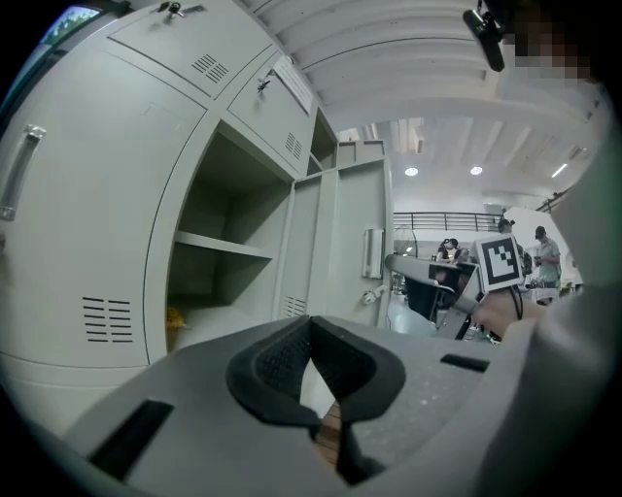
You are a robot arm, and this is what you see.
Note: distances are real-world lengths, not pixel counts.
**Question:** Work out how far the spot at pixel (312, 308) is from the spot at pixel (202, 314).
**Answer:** 31.8 centimeters

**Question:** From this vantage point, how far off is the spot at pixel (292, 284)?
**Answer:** 35.5 centimeters

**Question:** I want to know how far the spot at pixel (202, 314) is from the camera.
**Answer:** 33.9 centimeters

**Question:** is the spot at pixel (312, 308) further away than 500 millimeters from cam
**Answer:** No

